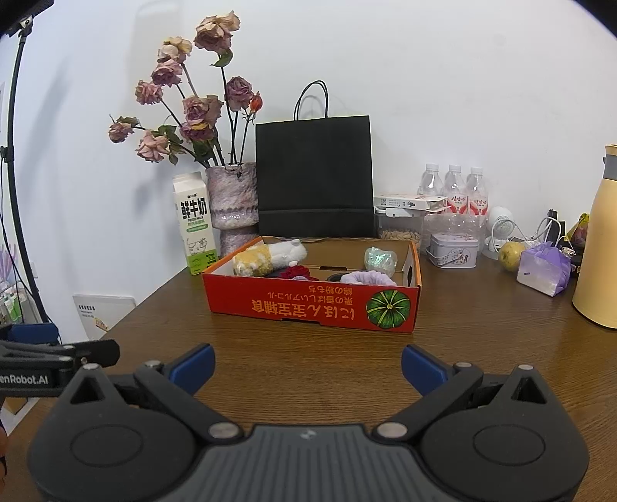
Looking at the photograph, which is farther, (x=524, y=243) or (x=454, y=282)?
(x=524, y=243)

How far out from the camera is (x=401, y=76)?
55.8 cm

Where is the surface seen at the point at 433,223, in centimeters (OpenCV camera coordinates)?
(30.0, -13.2, 64.1)

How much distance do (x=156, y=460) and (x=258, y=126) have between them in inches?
25.35

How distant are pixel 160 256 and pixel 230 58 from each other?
64.9cm

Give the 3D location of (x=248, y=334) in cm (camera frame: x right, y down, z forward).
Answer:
(-8.8, 8.1, 40.3)

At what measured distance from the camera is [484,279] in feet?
1.716

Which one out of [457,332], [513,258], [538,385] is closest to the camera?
[538,385]

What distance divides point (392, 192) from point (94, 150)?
991 millimetres

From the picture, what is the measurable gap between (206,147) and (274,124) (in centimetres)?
16.7

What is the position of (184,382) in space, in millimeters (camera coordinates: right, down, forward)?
(-46, 39, 94)

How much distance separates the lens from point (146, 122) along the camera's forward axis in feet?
2.206

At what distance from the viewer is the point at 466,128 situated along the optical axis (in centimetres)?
58.2

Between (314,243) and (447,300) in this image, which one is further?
(314,243)

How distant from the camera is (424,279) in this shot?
1.770 feet

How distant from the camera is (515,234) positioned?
600mm

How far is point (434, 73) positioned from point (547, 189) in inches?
18.17

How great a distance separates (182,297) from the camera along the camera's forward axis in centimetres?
52.8

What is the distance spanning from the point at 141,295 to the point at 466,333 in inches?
39.12

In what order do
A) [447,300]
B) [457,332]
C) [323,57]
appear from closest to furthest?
[457,332]
[447,300]
[323,57]

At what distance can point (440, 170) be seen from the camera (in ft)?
2.094

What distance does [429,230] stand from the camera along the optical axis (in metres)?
0.645

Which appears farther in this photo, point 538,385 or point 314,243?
point 314,243
